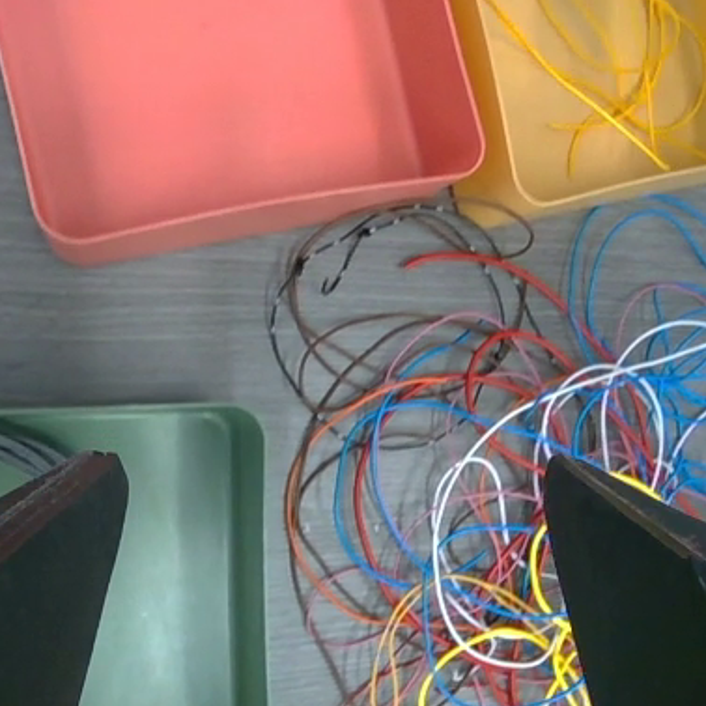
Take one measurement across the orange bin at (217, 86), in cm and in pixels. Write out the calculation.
True span ≈ 18.8 cm
Edge pixels: (11, 104), (449, 14)
Span in the image = √((449 - 11)² + (104 - 14)²) = 447 px
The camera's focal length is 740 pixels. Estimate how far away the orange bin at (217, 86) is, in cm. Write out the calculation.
Depth = focal length × true span / span in the image = 740 × 18.8 / 447 = 31.1 cm
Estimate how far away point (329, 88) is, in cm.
34.8
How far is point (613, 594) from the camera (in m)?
0.113
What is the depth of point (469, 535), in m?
0.368
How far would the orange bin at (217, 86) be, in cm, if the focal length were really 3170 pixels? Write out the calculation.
Depth = focal length × true span / span in the image = 3170 × 18.8 / 447 = 133.3 cm
